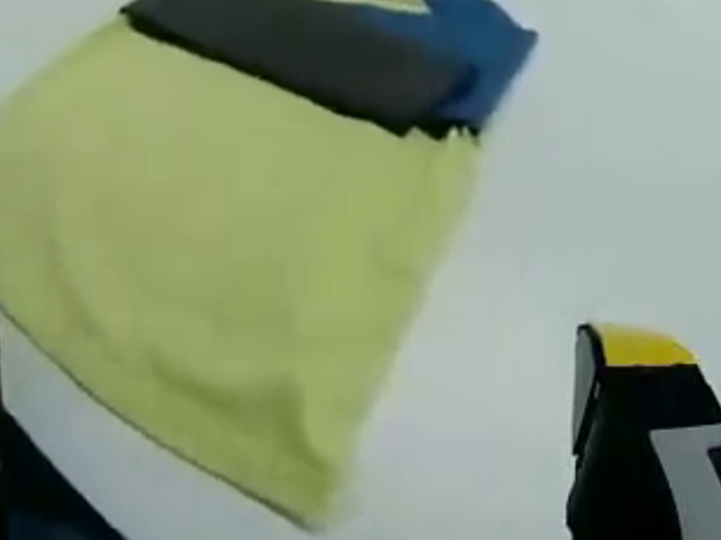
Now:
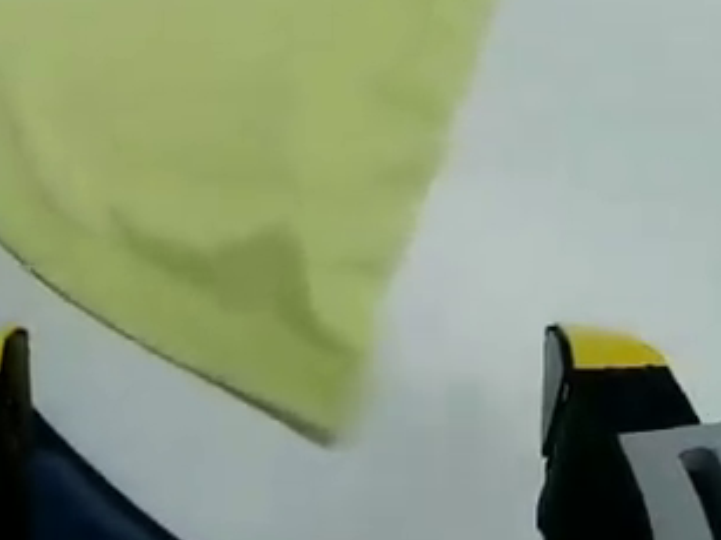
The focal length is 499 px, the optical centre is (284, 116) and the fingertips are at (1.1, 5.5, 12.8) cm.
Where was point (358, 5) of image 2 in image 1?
[358, 183]
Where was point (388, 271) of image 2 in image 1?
[368, 404]
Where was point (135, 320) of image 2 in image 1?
[163, 429]
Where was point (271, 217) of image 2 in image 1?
[275, 366]
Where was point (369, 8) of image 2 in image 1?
[368, 187]
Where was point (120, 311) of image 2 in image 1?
[151, 422]
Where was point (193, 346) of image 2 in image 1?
[210, 452]
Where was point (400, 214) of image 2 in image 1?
[380, 361]
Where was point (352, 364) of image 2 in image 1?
[336, 475]
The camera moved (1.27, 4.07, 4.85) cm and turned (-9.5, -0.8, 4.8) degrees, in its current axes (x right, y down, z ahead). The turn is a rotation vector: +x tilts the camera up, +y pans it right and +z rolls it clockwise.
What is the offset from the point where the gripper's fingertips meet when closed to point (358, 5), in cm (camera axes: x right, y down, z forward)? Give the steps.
Same point in image 1: (358, 183)
Lens distortion: small
Corrected for the turn = (358, 183) rotated by (9.5, 0.8, -4.8) degrees = (366, 93)
Parallax in y = 93 - 5 = 88 px
Pixels from centre = 93 - 116 = -23 px
Depth = (focal length * move down - pixels from centre * move ahead) / parallax = (499 * 4.07 - (-23) * 4.85) / 88 = (2030.93 - (-111.55)) / 88 = 2142.48 / 88 = 24.3 cm
Right of the camera = (x - centre x) * depth / focal length = (358 - 284) * 24.3 / 499 = 3.6 cm
Down from the camera = (y - centre y) * depth / focal length = (5 - 116) * 24.3 / 499 = -5.4 cm
Offset = (right, down, depth) - fingertips = (3.6, -5.4, 24.3) - (1.1, 5.5, 12.8) = (2.5, -10.9, 11.5) cm
Would closing now pinch that exact spot? no
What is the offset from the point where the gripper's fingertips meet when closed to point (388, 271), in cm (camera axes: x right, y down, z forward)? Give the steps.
Same point in image 1: (368, 404)
Lens distortion: too large to triangulate
Depth by eye ~ 15.7 cm
Right of the camera ~ 3.5 cm
Down from the camera ~ 5.1 cm
Offset = (right, down, depth) - fingertips = (3.5, 5.1, 15.7) - (1.1, 5.5, 12.8) = (2.4, -0.4, 2.9) cm
Would closing now pinch that exact spot? no
